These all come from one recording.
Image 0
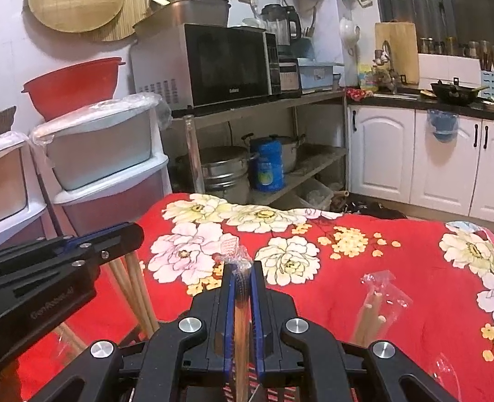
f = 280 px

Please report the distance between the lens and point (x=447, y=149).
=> 125.0 centimeters
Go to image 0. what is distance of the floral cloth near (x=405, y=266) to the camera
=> 38.4 centimeters
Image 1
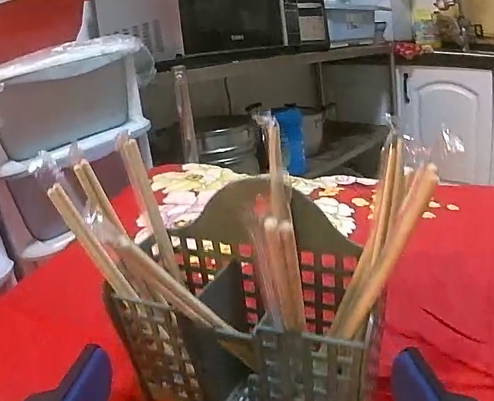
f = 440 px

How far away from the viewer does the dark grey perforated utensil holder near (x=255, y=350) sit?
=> 23.3 centimeters
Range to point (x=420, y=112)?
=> 169.6 centimeters
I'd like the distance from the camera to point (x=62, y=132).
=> 74.3 centimeters
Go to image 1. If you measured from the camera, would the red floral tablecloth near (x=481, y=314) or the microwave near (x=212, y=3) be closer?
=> the red floral tablecloth
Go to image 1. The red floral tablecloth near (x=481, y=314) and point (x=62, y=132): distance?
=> 71.8 centimeters
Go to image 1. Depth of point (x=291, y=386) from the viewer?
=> 23.6 centimeters
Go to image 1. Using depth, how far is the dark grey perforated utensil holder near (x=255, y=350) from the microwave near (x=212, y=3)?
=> 88.2 centimeters
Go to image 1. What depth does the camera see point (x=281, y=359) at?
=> 23.0 centimeters
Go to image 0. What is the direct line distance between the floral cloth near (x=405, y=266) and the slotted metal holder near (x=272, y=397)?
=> 30.5 centimeters
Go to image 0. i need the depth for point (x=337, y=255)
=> 43.2 centimeters
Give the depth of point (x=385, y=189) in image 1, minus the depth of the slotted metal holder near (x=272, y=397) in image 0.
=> 5.6 centimeters
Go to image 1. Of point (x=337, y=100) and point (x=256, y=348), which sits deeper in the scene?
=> point (x=337, y=100)
